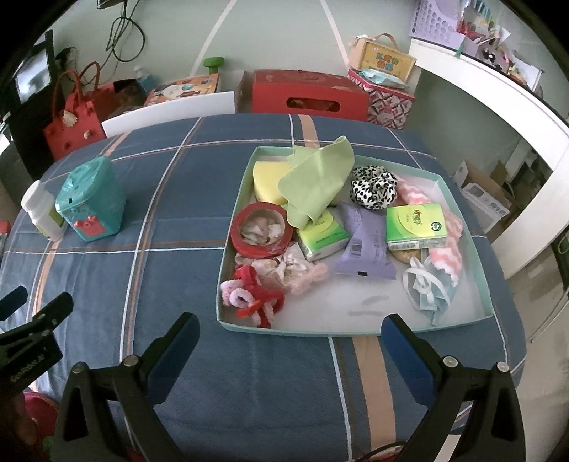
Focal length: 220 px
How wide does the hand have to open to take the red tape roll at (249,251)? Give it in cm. Roughly 5.3 centimetres
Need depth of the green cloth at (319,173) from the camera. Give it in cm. Roughly 21.1 centimetres
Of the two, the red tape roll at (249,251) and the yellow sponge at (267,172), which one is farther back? The yellow sponge
